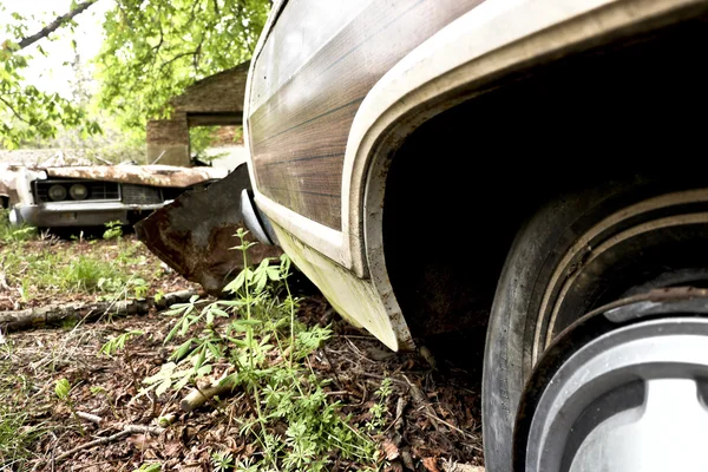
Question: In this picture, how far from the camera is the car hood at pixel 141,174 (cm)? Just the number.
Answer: 394.3

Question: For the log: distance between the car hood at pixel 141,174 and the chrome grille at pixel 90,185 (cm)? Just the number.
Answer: 40.8

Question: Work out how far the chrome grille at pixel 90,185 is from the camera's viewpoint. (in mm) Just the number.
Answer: 4024

